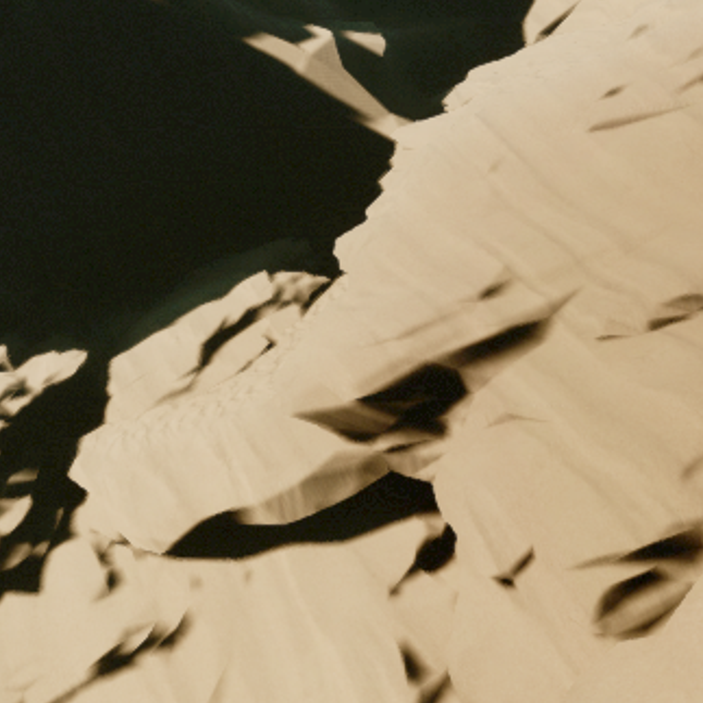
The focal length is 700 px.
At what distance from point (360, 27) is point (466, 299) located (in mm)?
11896

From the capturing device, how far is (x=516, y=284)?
1085 centimetres

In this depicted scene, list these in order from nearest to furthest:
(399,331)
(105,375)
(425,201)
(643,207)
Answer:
(399,331) < (643,207) < (425,201) < (105,375)

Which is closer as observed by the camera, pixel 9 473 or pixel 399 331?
pixel 399 331

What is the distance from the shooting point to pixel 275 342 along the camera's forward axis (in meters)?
13.8

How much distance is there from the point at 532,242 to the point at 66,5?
12.7m

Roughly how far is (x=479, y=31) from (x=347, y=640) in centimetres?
1760

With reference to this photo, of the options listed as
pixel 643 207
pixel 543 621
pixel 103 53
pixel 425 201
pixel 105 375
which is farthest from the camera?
pixel 103 53

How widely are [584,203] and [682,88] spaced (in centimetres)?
248

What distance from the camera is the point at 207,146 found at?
16818mm

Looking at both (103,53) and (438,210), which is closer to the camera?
(438,210)

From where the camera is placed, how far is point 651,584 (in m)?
9.06

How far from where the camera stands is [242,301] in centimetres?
1422

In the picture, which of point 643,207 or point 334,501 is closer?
point 334,501

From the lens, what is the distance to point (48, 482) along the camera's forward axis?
12.2 m

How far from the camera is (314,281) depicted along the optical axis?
49.0ft

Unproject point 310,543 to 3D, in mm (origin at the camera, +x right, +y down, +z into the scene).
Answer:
(-714, 2857, 10834)

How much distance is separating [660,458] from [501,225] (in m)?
4.38

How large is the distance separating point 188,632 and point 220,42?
13.6m

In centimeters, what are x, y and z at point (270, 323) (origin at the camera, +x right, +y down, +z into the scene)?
(-173, -62, 1414)

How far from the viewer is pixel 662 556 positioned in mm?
9003

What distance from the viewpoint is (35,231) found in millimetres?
16226

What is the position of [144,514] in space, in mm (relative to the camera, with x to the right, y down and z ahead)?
(-3239, 2485, 10592)
